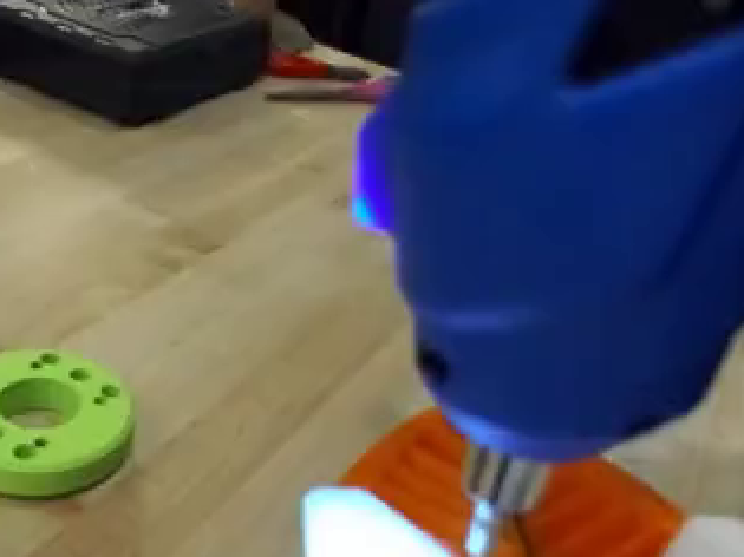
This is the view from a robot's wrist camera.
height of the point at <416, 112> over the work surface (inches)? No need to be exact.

10

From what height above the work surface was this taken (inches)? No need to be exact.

11

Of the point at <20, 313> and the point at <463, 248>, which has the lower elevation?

point at <20, 313>

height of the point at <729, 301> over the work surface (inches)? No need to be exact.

10

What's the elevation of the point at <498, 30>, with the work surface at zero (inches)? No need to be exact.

10

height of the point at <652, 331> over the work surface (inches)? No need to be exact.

9

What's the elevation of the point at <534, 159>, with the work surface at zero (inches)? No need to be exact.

10

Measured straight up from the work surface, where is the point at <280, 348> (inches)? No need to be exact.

0

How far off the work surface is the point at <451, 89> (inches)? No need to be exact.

10

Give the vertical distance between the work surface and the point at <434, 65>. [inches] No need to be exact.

10

